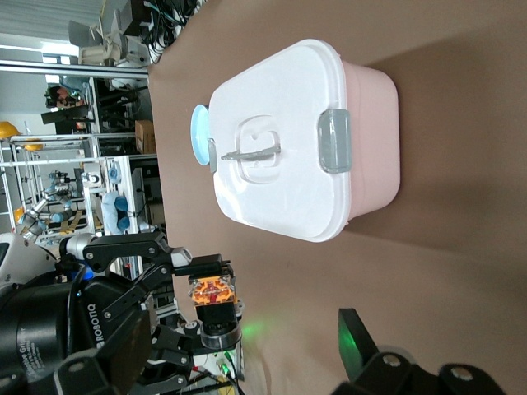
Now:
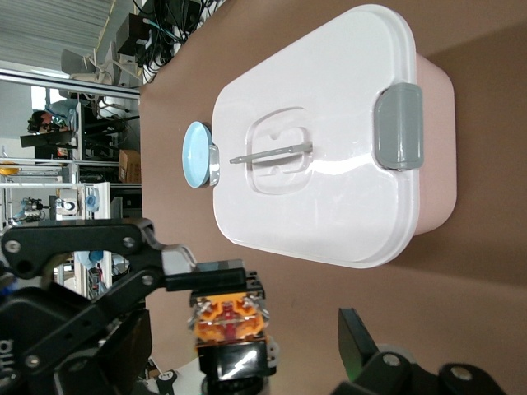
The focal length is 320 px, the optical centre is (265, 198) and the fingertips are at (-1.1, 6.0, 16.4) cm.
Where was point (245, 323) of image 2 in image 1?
[221, 293]
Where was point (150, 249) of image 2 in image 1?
[164, 253]
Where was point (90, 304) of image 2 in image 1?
[133, 284]
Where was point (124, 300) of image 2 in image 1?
[153, 282]
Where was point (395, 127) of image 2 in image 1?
[330, 142]
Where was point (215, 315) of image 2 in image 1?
[203, 288]
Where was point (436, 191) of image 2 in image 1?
[376, 180]
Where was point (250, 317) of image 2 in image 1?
[224, 289]
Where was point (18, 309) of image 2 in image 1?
[95, 288]
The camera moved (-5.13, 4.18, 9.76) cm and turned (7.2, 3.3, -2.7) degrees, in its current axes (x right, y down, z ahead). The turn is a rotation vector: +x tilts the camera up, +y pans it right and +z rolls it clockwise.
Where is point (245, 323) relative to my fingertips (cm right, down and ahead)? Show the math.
Same point in image 1: (221, 293)
Lens distortion: small
Corrected for the turn = (221, 293) rotated by (-7.2, -3.3, 2.7) degrees = (194, 337)
Disparity in x = 194 − 245 = -51 px
Pixels from centre = 194 − 265 = -71 px
Depth = (focal length × move right − pixels from centre × move ahead) ÷ disparity = (320 × (-5.13) − (-71) × 9.76) ÷ (-51) = (-1641.6 − (-692.96)) ÷ (-51) = -948.64 ÷ (-51) = 18.6 cm
Right of the camera = (x − centre x) × depth ÷ focal length = (245 − 265) × 18.6 ÷ 320 = -1.2 cm
Down from the camera = (y − centre y) × depth ÷ focal length = (323 − 198) × 18.6 ÷ 320 = 7.3 cm
From the fingertips = (right, down, depth) − fingertips = (-1.2, 7.3, 18.6) − (-1.1, 6.0, 16.4) = (-0.1, 1.3, 2.2) cm
Between the fingers? no
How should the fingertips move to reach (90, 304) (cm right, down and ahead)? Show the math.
Same point in image 1: (133, 284)
Lens distortion: too large to triangulate
Depth ≈ 17.8 cm
Right of the camera ≈ -9.9 cm
Down from the camera ≈ 5.9 cm
From the fingertips = (right, down, depth) − fingertips = (-9.9, 5.9, 17.8) − (-1.1, 6.0, 16.4) = (-8.8, -0.1, 1.4) cm
Between the fingers? no
